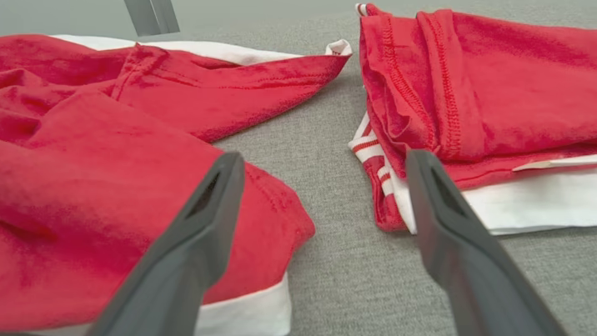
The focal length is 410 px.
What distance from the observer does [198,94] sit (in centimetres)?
25.6

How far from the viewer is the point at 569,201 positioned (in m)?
0.182

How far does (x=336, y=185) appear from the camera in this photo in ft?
0.706

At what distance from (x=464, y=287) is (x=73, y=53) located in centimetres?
29.5

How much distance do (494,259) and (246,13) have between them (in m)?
0.677

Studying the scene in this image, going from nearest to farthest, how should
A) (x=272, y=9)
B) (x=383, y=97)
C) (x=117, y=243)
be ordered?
(x=117, y=243) → (x=383, y=97) → (x=272, y=9)

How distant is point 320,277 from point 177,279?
11.4 cm

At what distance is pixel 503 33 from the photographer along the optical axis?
241 millimetres

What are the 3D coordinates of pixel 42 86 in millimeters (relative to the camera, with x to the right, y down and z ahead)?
(-161, -51, 256)

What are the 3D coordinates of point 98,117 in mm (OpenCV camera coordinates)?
(-99, -25, 205)

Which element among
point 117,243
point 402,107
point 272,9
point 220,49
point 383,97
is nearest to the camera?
point 117,243

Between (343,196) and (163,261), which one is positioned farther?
(343,196)

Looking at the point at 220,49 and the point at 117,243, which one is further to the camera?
the point at 220,49

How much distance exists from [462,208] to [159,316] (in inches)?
2.39

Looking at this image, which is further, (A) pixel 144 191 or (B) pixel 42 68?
(B) pixel 42 68

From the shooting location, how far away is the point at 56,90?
0.250 m

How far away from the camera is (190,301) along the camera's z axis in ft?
0.256

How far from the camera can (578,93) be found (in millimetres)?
210

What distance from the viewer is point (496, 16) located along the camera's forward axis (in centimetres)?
36.4

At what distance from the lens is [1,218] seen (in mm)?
171

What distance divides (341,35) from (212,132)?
16.8cm

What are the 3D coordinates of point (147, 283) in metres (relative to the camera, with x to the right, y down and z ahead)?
(-0.026, 0.019, 0.072)

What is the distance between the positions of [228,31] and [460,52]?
0.780ft
